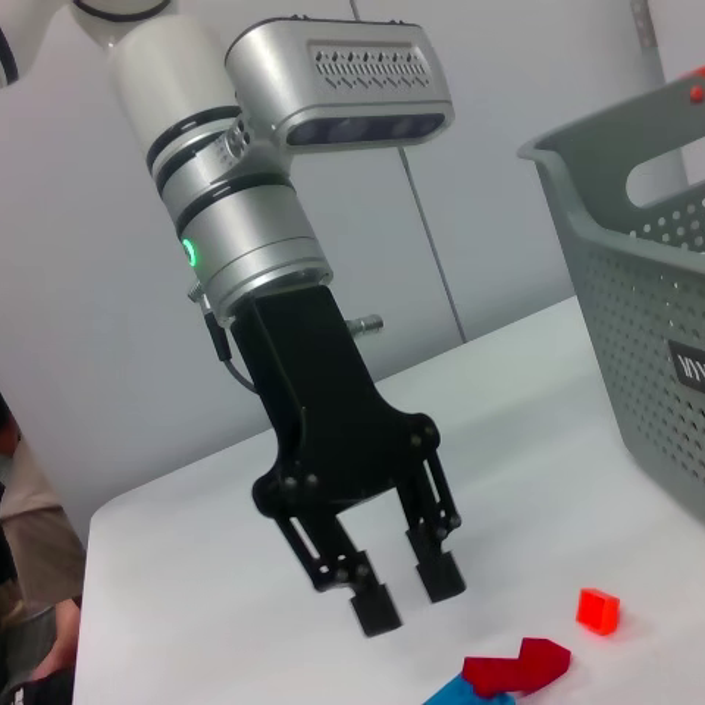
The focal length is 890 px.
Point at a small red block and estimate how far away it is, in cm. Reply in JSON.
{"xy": [598, 610], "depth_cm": 41.3}
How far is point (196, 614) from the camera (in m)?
0.555
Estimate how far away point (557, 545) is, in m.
0.489
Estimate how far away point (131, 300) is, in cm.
76.4
